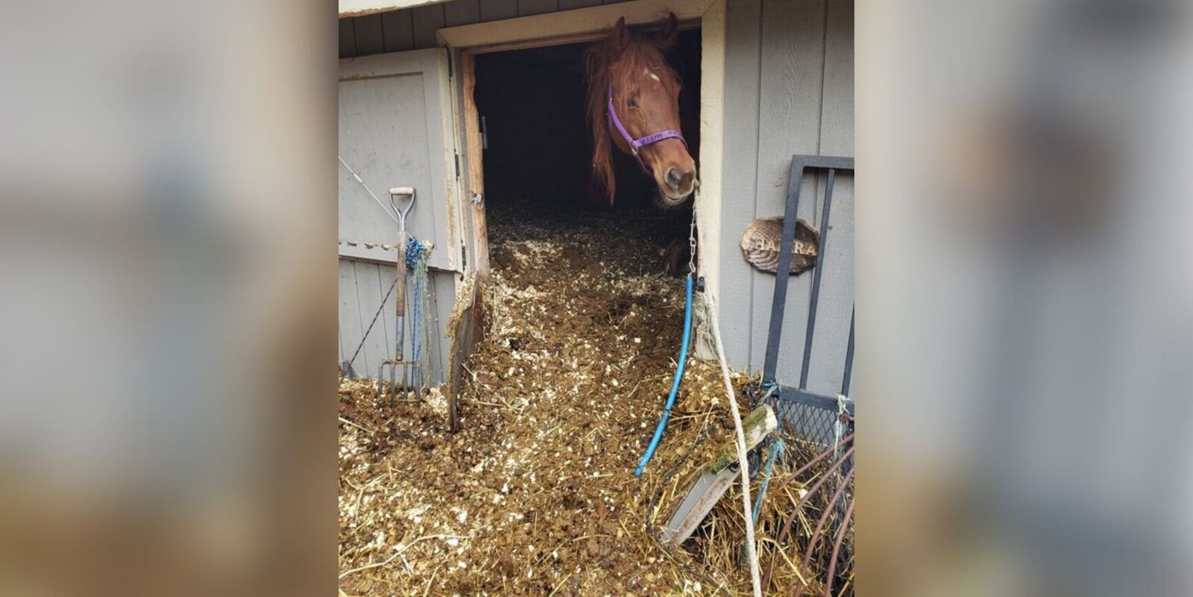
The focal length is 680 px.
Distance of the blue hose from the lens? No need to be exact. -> Close to 10 ft.
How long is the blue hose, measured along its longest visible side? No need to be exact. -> Approximately 3 ft.
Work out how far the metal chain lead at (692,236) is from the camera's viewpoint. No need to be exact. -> The depth is 10 ft.
